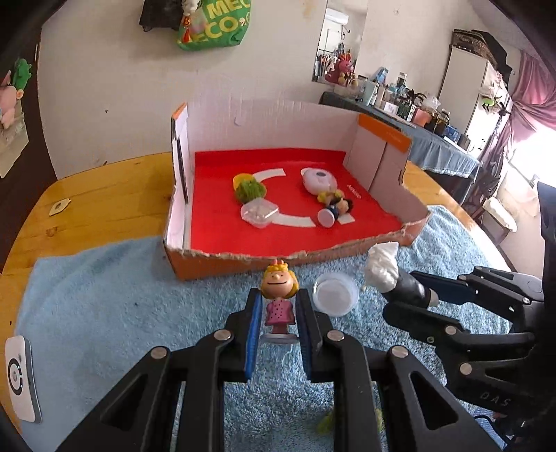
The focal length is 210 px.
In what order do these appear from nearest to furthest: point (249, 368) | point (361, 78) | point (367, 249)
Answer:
point (249, 368)
point (367, 249)
point (361, 78)

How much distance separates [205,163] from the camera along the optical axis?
298 mm

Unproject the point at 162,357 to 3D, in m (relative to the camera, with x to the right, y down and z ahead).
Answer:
(-0.042, 0.042, 0.061)

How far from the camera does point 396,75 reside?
3.336ft

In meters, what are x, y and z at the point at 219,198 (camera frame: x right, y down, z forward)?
(-0.074, -0.053, 0.255)

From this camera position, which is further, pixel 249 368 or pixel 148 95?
pixel 148 95

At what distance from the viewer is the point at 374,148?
0.285m

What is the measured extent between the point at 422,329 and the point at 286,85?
1.340 m

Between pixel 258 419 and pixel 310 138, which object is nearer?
pixel 258 419

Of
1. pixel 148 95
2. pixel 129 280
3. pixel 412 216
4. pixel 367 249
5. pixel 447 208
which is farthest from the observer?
pixel 148 95

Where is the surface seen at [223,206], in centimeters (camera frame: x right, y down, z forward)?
(-6.5, -4.1, 24.5)

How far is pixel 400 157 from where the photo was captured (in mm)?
239

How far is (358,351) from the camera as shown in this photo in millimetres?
67

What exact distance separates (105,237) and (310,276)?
243 mm

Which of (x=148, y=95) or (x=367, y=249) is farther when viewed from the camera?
(x=148, y=95)

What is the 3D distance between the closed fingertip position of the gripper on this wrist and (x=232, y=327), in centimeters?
4.9

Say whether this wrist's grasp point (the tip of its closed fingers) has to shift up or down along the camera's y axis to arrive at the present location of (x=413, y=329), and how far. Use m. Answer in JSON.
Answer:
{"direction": "down", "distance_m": 0.018}

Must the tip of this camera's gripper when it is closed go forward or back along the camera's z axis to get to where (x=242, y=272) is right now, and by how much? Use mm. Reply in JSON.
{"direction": "forward", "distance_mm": 50}

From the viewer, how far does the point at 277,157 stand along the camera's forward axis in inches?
12.85

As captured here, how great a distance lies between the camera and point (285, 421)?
107 mm

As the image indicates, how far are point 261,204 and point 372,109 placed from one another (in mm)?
1060

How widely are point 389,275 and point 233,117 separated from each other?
0.280m

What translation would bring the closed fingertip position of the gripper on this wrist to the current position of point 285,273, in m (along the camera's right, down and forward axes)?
(0.004, -0.016, -0.010)

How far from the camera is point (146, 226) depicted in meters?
0.218

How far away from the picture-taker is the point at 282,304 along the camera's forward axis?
0.371ft

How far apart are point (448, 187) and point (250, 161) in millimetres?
1677

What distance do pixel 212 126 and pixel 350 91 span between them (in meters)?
1.164
